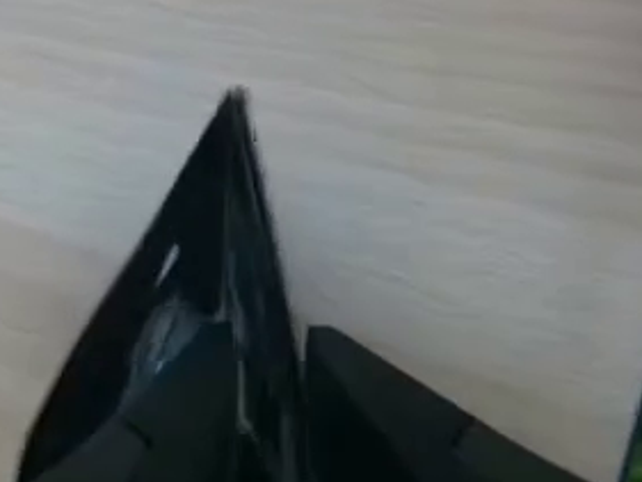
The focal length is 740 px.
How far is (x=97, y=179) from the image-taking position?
14.2 centimetres

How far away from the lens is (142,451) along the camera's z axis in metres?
0.066

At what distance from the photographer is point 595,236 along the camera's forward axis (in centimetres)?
14.3

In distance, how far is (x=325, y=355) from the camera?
0.313 feet

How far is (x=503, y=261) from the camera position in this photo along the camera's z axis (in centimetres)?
14.2

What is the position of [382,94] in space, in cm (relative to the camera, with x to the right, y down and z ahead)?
(1.1, -2.8, 14.5)

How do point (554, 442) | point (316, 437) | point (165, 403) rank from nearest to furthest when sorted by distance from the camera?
point (165, 403) < point (316, 437) < point (554, 442)

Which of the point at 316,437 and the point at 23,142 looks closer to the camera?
the point at 316,437

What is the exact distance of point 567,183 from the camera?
5.67 inches

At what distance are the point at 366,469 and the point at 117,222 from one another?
81 mm

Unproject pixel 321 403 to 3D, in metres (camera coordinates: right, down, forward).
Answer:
(0.000, 0.020, 0.094)

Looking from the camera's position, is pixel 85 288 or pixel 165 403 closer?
pixel 165 403

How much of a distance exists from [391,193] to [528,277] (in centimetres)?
2.9

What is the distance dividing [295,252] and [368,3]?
0.166 feet

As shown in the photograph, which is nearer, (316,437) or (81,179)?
(316,437)

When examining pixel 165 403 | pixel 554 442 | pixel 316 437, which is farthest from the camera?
pixel 554 442

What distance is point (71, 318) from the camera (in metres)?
0.139

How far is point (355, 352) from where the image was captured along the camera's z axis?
3.78 inches

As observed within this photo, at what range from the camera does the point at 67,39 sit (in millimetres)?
144

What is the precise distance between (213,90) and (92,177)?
3.0cm

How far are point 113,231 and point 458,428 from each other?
0.087 m

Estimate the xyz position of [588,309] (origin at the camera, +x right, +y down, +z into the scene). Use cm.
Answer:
(4.7, 1.2, 14.2)
